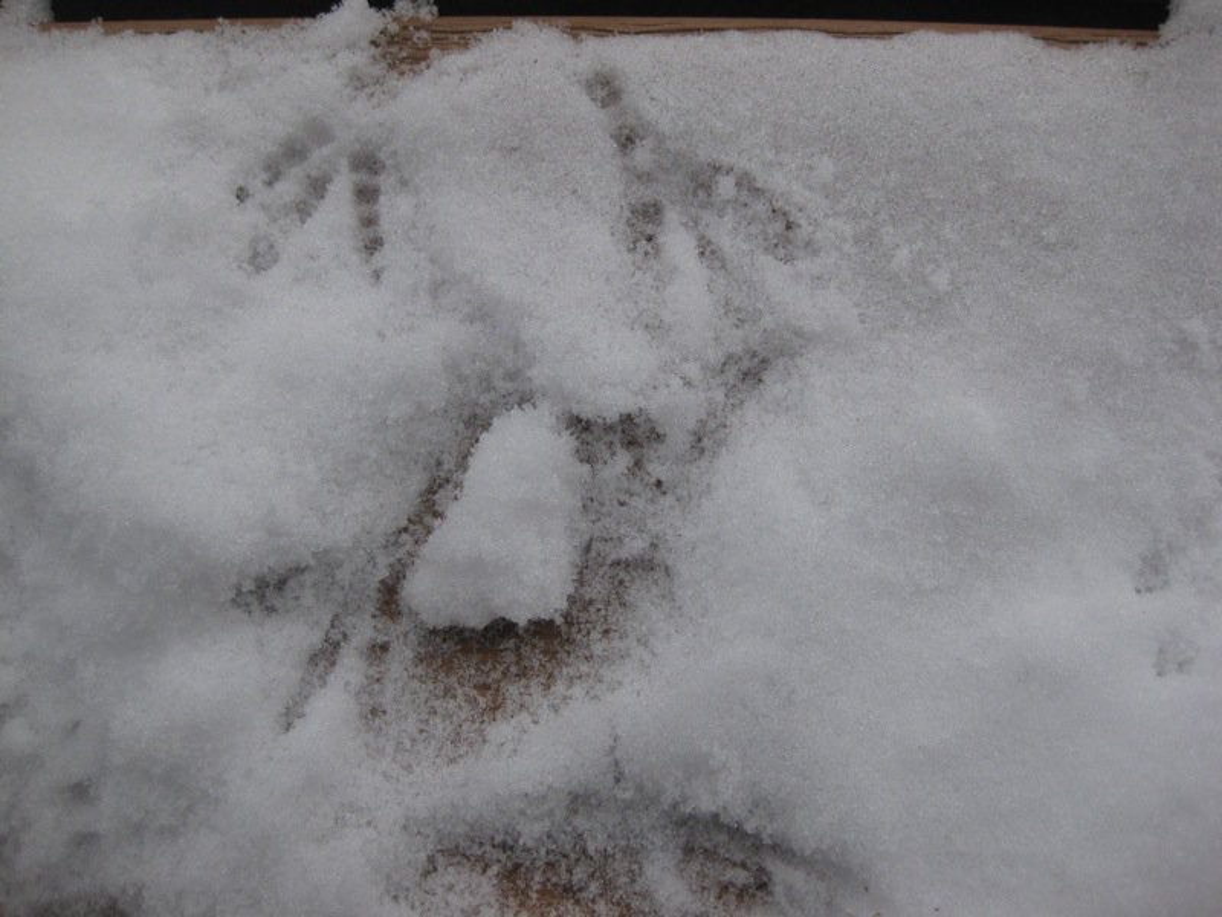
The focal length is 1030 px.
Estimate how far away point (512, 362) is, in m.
0.139
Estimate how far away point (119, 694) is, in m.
0.129
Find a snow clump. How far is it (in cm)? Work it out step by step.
Pixel: (506, 529)
Edges: (460, 625), (556, 422)
Apparent size = √((556 − 460)² + (625 − 422)²) = 225 px
Actual size ≈ 2.9 cm
Distance = focal length × actual size / apparent size = 1030 × 2.9 / 225 = 13.3 cm
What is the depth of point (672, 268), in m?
0.143
